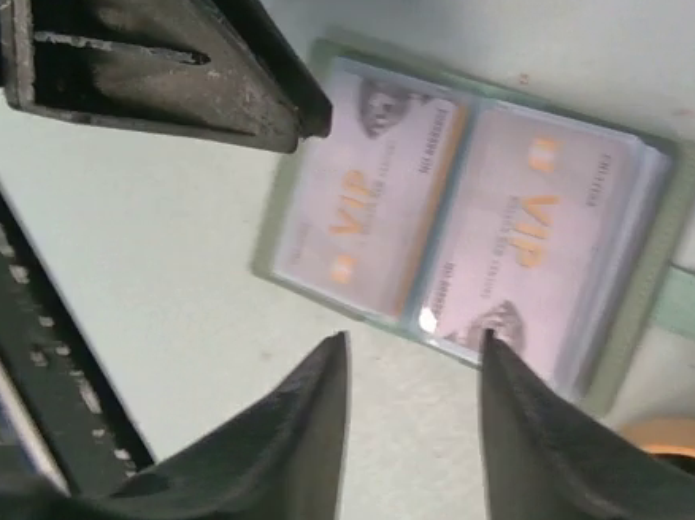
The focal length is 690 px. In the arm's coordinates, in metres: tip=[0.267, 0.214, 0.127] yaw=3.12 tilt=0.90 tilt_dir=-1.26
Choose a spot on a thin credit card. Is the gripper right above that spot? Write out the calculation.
Thin credit card: at (373, 168)
Spot straight below the gripper: (521, 302)
Gap right in the picture ~ -0.060 m
Gap up in the picture ~ 0.050 m
Picture right, in the arm's axes = (cos(yaw), sin(yaw)) = (cos(3.12), sin(3.12)) = (-1.000, 0.022)
Picture up, in the arm's axes = (-sin(yaw), cos(yaw)) = (-0.022, -1.000)
Move = gap right * picture right + gap up * picture up = -0.060 * (-1.000, 0.022) + 0.050 * (-0.022, -1.000) = (0.059, -0.051) m
New position = tip + move = (0.267, 0.214) + (0.059, -0.051) = (0.326, 0.163) m
Distance to move = sqrt(0.059**2 + (-0.051)**2) = 0.078 m
Lined up (within 0.02 m)? 0.078 >= 0.02, so no
